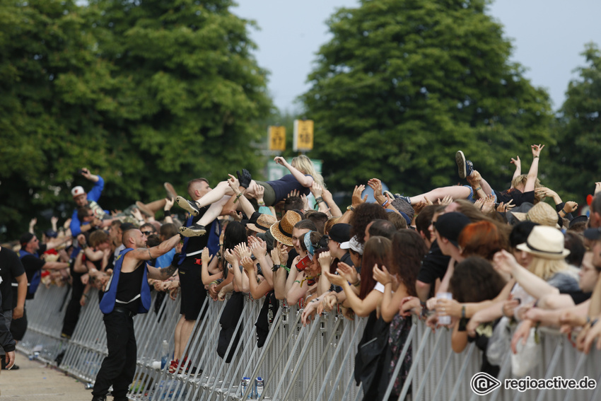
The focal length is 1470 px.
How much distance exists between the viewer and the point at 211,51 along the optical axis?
55.2m

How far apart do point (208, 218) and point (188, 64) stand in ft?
124

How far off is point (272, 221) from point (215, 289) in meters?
0.98

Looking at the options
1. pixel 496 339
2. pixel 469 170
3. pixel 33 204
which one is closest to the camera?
pixel 496 339

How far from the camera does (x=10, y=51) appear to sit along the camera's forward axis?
4903 cm

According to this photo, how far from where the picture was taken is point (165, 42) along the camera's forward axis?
54.2 m

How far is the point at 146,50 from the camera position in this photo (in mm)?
54781

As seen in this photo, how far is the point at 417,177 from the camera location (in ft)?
201

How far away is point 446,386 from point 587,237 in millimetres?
1566

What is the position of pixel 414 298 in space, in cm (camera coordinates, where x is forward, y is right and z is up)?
(894, 70, -59)

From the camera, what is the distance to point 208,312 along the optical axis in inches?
643

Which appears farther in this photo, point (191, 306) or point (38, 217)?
point (38, 217)

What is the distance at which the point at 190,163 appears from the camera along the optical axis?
178 feet

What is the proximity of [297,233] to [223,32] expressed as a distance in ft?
144

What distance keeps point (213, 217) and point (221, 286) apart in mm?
1195

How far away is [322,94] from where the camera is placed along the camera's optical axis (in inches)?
2579

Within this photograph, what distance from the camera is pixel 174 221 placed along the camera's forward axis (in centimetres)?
2272

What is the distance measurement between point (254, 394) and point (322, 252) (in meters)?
2.46

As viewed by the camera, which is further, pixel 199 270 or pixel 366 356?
pixel 199 270

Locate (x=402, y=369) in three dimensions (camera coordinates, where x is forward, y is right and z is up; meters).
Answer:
(9.16, 0.64, -1.06)

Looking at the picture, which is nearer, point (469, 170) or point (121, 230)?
point (469, 170)

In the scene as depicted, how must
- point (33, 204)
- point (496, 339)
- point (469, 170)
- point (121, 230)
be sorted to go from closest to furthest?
point (496, 339) < point (469, 170) < point (121, 230) < point (33, 204)

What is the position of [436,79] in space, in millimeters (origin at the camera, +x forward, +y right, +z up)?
(61406, 5700, 5064)
